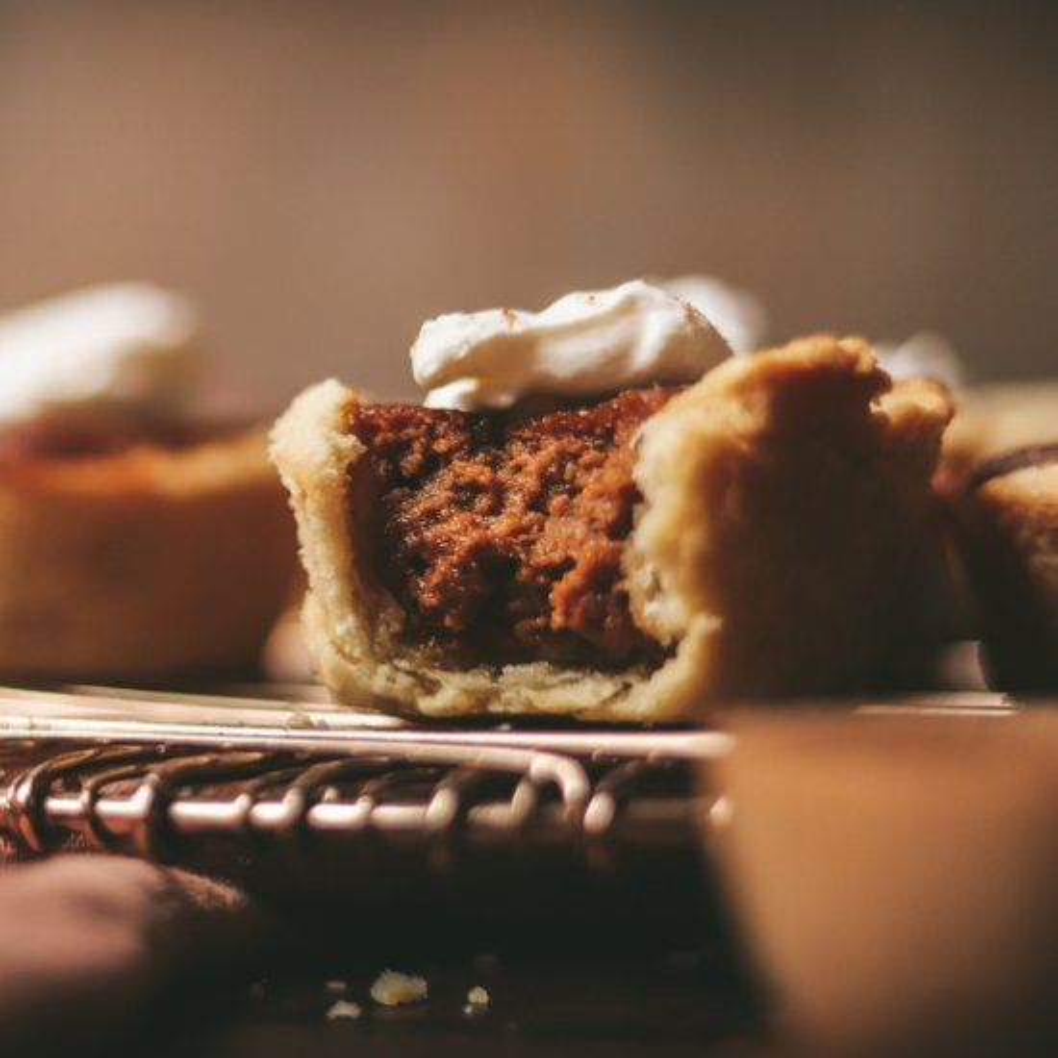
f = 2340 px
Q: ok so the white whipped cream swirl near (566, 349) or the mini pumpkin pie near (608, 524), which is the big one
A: mini pumpkin pie
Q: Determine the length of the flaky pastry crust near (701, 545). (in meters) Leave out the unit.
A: 0.059
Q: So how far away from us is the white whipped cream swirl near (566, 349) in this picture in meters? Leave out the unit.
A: 0.228
